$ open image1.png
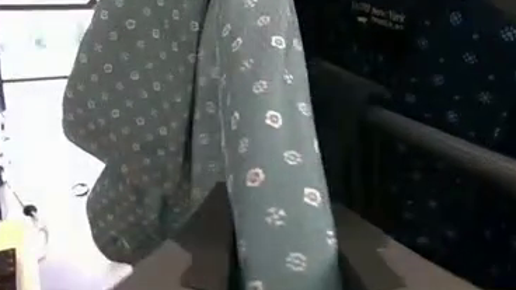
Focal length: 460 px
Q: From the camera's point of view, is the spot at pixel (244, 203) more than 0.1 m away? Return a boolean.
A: false
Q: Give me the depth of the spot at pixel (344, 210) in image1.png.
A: roughly 0.09 m
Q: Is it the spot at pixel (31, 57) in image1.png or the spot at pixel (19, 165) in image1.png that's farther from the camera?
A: the spot at pixel (31, 57) in image1.png
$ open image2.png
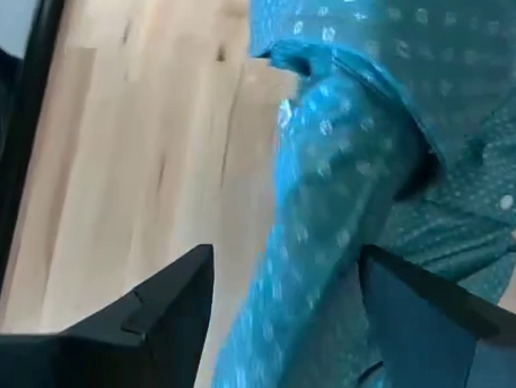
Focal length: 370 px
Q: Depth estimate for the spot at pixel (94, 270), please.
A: roughly 0.37 m
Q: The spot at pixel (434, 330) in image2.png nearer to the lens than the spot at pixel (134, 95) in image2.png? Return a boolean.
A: true
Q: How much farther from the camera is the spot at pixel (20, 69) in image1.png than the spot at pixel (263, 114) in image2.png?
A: 2.53 m
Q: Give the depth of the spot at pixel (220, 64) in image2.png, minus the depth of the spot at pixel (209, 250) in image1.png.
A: 0.31 m
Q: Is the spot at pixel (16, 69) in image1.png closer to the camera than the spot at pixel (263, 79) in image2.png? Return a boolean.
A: false
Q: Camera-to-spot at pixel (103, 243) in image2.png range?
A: roughly 0.37 m
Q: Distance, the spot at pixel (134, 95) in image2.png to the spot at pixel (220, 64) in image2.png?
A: roughly 0.10 m
